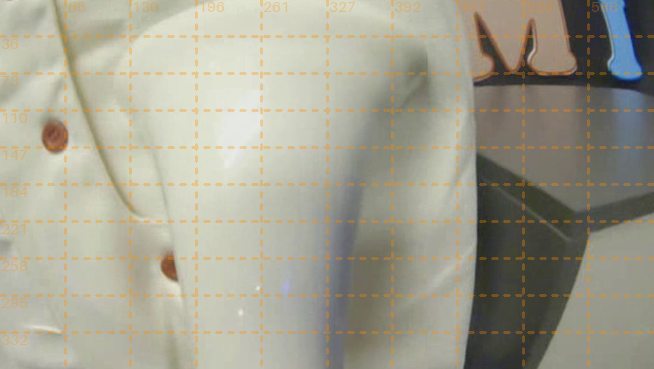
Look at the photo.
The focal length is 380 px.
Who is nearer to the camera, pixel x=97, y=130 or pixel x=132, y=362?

pixel x=97, y=130

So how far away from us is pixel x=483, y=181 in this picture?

approx. 19.7cm

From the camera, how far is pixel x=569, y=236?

approx. 14.3cm

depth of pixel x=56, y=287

approx. 14.1cm

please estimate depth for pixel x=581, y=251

approx. 14.7cm

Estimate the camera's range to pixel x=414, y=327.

approx. 16.3cm

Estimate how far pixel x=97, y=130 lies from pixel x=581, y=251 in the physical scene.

approx. 21.5cm

